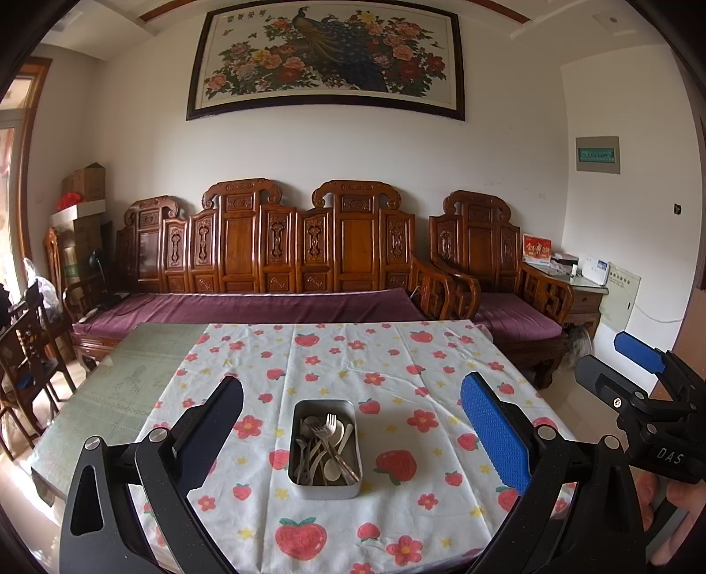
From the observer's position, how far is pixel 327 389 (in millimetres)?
641

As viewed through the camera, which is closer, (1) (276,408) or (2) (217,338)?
(1) (276,408)

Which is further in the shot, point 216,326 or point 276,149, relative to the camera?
point 276,149

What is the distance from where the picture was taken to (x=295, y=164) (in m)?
1.44

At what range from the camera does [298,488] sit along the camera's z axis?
0.34m

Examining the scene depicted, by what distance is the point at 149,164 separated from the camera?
129.6cm

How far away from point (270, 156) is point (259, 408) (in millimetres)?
1417

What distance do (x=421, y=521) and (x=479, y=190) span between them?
1.80 meters

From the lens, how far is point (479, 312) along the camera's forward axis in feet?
4.16

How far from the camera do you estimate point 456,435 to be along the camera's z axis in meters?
0.50

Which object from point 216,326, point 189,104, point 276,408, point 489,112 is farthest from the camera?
point 489,112

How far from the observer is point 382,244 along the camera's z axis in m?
1.55

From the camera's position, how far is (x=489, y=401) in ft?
0.29

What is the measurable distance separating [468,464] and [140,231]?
210.2 centimetres

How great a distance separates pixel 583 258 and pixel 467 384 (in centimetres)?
219.4

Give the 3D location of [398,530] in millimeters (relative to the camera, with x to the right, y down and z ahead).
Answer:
(73, 362, 310)

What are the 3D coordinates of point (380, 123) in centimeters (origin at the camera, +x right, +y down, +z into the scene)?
(16.5, -106.1, 137.8)

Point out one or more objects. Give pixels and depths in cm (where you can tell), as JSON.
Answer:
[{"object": "glass-topped table", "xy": [110, 388]}, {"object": "armchair", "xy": [508, 304], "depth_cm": 142.1}, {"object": "strawberry-print tablecloth", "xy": [397, 353], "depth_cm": 79.6}, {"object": "rectangular metal tin", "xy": [325, 488], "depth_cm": 34.4}]
